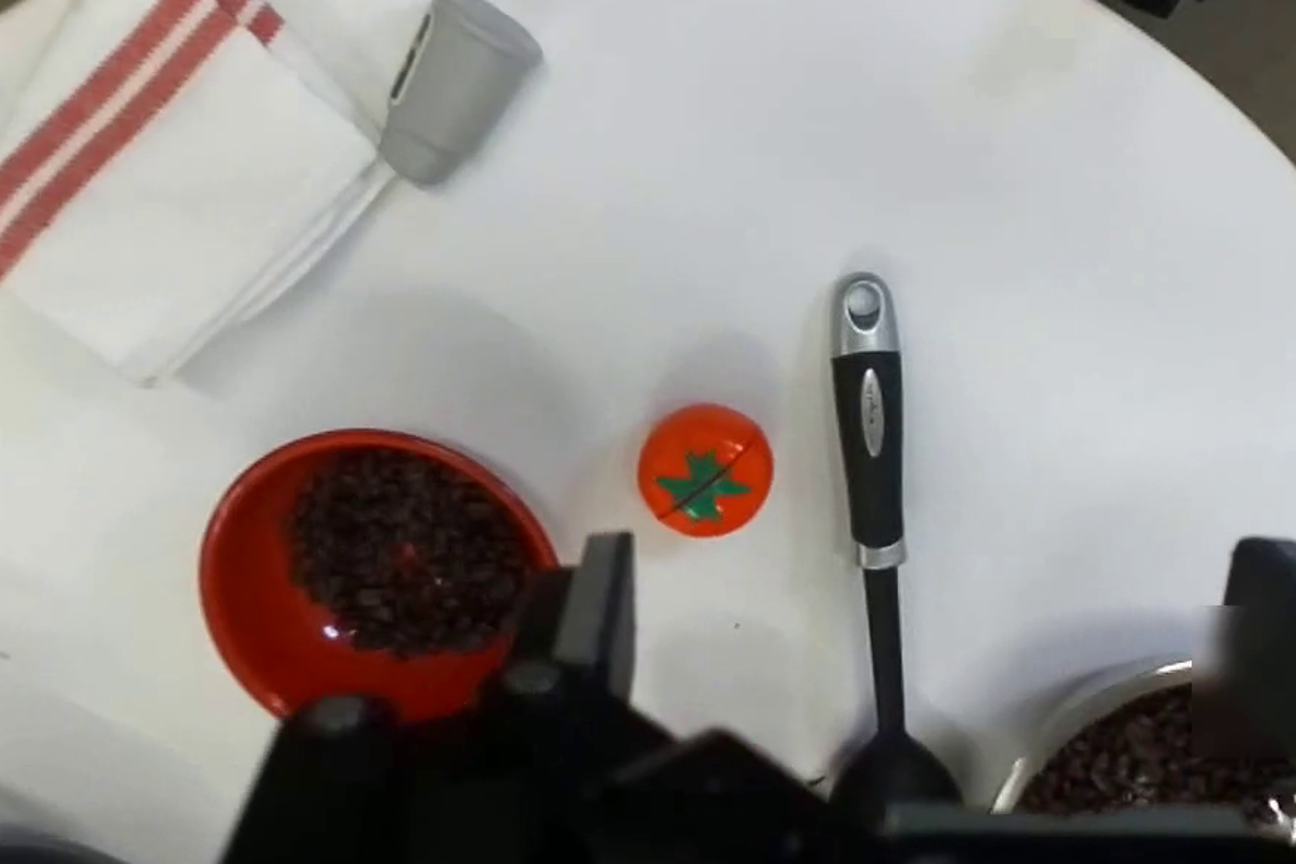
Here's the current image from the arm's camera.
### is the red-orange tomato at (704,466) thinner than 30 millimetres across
no

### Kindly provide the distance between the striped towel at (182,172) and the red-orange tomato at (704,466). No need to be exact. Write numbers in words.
two hundred forty-two millimetres

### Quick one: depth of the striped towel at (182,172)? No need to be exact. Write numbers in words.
four hundred thirty-four millimetres

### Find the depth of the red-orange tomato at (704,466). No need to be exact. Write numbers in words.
four hundred sixty millimetres

